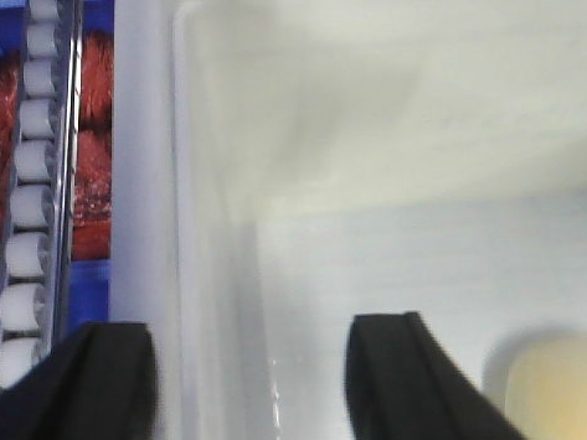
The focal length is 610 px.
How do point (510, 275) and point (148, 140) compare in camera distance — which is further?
point (510, 275)

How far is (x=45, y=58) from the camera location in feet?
1.555

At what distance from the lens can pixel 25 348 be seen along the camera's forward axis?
0.368 m

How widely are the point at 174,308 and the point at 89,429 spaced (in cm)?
7.9

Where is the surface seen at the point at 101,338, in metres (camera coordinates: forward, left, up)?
(0.102, 0.032, -0.020)

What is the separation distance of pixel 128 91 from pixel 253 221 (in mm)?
197

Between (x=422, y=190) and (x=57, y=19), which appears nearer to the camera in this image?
(x=422, y=190)

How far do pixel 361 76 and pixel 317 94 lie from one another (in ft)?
0.068

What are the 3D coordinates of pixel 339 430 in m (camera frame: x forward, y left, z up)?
(0.339, -0.024, -0.114)

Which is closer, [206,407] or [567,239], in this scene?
[206,407]

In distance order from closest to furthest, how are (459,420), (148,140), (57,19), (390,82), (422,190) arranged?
1. (459,420)
2. (148,140)
3. (390,82)
4. (422,190)
5. (57,19)

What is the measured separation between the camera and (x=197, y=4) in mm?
215

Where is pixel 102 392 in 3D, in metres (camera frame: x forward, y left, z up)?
(0.089, 0.028, -0.025)

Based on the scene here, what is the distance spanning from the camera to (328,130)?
29.6 cm

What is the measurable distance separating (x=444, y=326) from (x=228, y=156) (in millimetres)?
167

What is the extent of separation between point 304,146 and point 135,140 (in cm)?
13.4

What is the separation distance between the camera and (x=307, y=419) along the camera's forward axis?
0.349 meters

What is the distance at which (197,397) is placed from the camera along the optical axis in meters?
0.148

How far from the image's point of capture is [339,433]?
0.339 metres

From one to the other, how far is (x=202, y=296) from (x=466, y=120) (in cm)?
18.6

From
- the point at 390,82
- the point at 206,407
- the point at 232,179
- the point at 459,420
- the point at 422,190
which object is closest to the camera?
the point at 459,420

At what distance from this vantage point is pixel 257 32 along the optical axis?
231mm

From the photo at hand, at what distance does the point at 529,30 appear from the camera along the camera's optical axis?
0.248 meters
